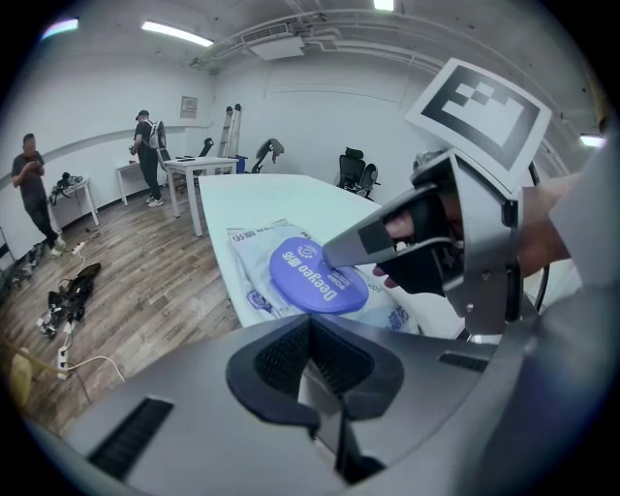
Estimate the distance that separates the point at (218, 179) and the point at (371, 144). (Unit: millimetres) 2565
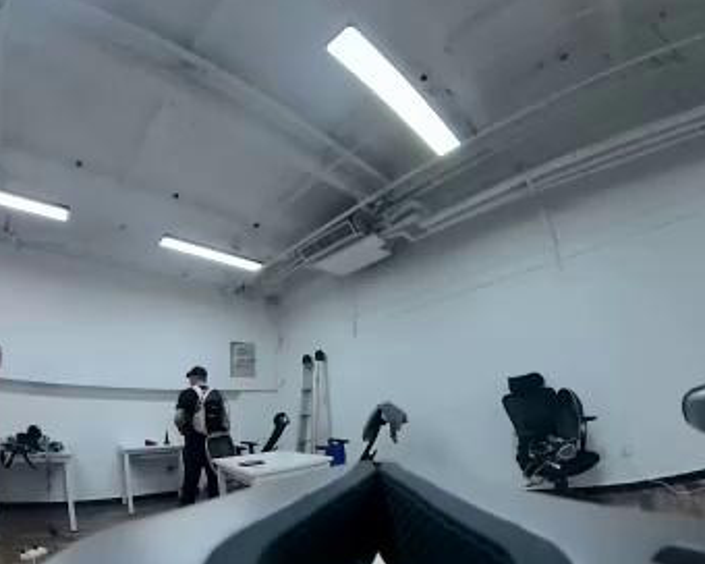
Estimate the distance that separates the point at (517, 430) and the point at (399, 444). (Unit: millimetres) 1565
